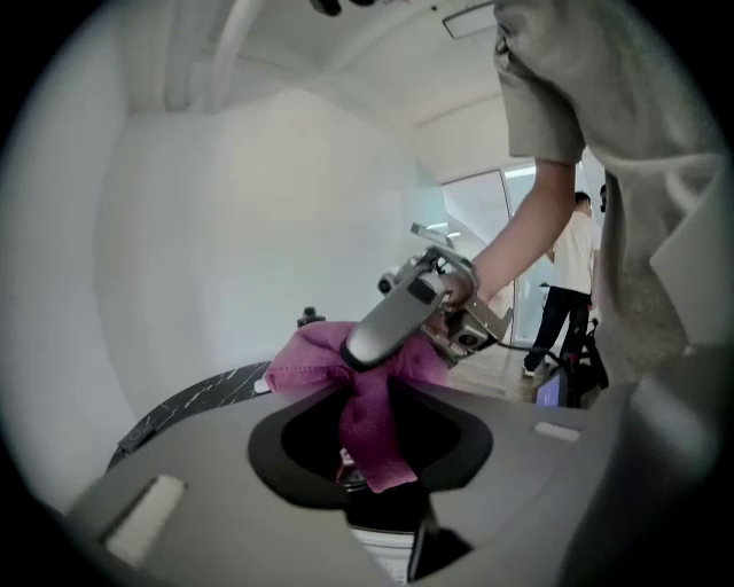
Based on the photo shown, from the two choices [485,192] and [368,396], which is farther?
[485,192]

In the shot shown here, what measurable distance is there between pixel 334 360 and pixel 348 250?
113.4 cm

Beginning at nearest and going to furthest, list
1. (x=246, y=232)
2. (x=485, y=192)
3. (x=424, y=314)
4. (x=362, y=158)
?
(x=424, y=314) < (x=246, y=232) < (x=362, y=158) < (x=485, y=192)

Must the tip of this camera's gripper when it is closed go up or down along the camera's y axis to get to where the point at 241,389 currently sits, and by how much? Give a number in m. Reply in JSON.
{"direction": "down", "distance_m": 0.242}

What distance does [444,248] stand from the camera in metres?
0.157

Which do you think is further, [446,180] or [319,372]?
[446,180]

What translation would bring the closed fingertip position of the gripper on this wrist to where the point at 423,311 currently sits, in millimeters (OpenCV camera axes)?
(29, -41, 1)

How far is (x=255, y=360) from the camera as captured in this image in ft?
2.585

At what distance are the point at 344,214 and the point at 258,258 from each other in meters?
0.639

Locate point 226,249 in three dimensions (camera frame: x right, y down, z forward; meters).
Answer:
(-0.673, -0.208, 0.677)

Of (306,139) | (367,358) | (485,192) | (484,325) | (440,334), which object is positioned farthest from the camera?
(485,192)

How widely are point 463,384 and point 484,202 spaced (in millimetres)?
2355

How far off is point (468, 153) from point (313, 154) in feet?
6.286

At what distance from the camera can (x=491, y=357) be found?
68.95 inches

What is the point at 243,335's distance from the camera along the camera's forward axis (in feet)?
2.463

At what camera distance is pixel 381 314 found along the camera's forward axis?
0.104 m

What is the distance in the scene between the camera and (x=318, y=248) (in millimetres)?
1023

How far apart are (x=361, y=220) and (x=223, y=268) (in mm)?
958

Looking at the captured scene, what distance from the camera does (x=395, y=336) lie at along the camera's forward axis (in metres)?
0.098

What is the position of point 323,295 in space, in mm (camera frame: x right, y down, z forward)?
(-276, 14, 1072)

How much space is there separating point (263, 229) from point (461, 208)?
2601 mm

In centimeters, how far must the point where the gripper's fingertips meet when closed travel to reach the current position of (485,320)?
10.6

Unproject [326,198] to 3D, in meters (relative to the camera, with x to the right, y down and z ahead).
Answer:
(-0.269, -0.612, 1.026)

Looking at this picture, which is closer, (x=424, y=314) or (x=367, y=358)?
(x=367, y=358)

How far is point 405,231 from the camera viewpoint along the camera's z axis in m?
1.630

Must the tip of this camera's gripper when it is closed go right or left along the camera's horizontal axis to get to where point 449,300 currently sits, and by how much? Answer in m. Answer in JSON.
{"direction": "right", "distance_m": 0.067}

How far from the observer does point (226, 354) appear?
2.255 ft
